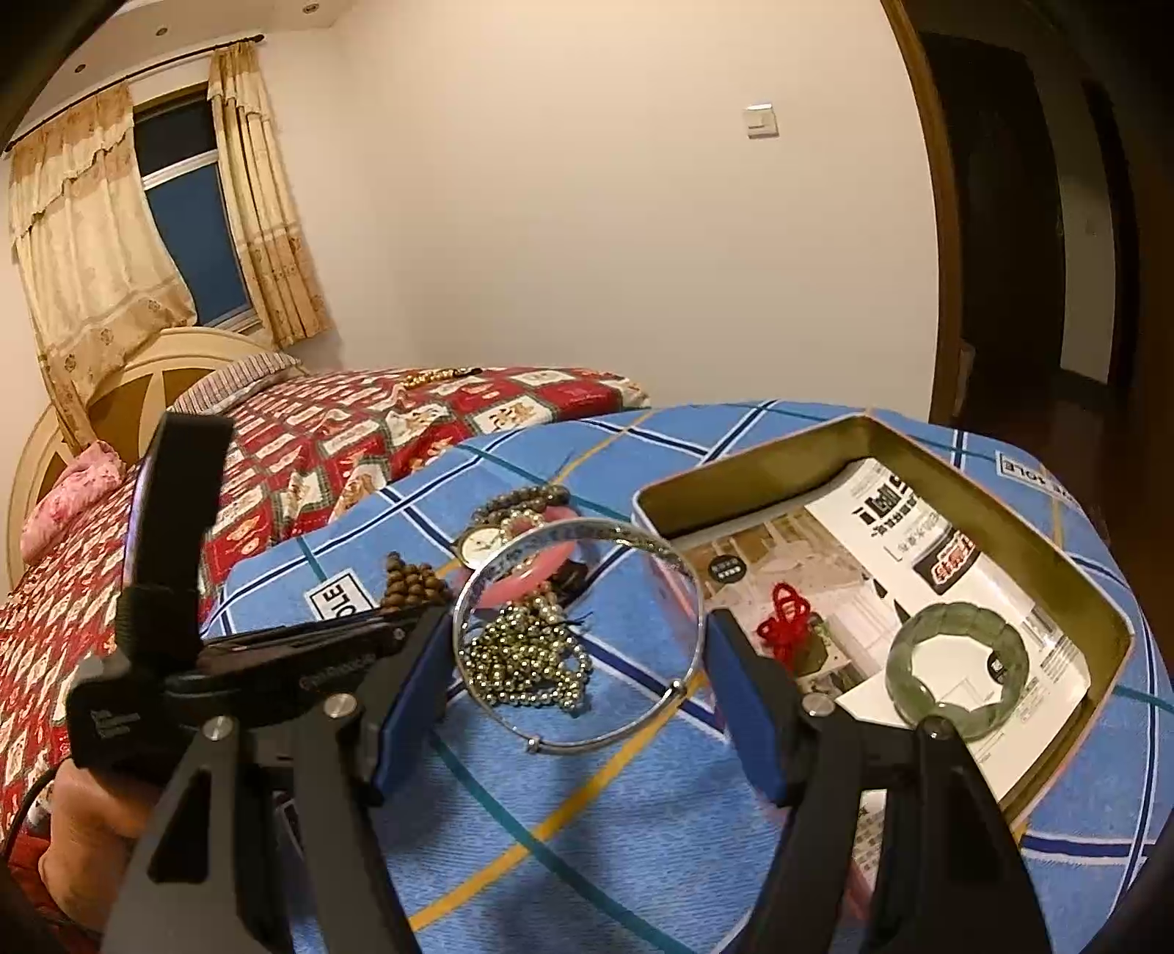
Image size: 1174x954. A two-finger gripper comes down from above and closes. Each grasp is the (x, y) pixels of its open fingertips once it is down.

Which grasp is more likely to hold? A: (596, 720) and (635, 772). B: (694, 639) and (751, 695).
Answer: A

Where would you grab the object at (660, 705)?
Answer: [[564, 714], [638, 795]]

